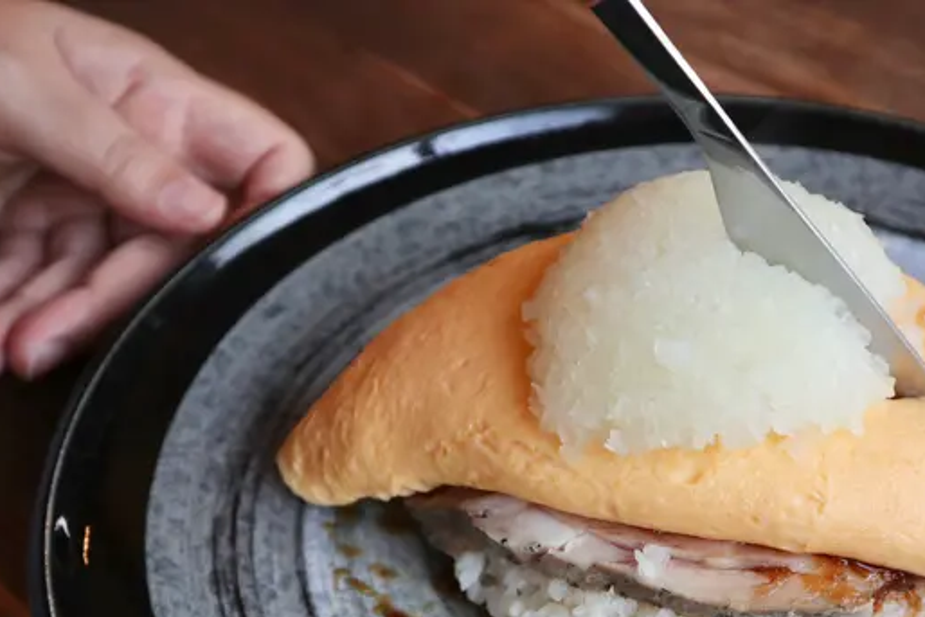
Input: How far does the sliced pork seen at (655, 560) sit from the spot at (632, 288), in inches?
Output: approx. 2.1 in
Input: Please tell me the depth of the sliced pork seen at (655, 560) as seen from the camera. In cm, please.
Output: approx. 37.0 cm
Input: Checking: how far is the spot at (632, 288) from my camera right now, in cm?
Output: approx. 35.6 cm
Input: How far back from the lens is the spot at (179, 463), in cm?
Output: approx. 38.4 cm
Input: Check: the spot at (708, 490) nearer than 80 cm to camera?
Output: yes
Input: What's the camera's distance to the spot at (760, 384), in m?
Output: approx. 0.349 m
